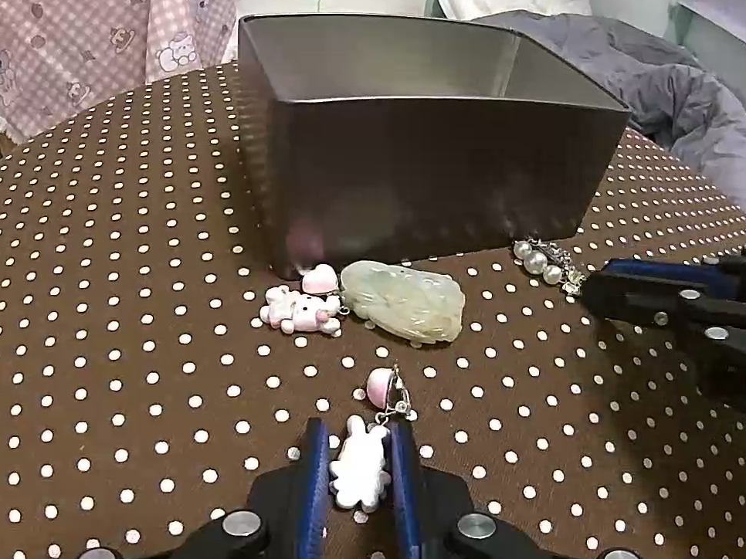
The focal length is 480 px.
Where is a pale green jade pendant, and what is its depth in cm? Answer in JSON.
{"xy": [405, 300], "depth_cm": 15.5}
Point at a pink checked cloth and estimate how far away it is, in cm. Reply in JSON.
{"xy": [87, 17], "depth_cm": 63.6}
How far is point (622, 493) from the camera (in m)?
0.125
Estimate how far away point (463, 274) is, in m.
0.179
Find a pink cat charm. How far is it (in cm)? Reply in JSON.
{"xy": [300, 306], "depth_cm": 14.9}
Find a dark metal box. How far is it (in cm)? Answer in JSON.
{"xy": [435, 179], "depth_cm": 15.2}
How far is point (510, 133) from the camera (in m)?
0.145
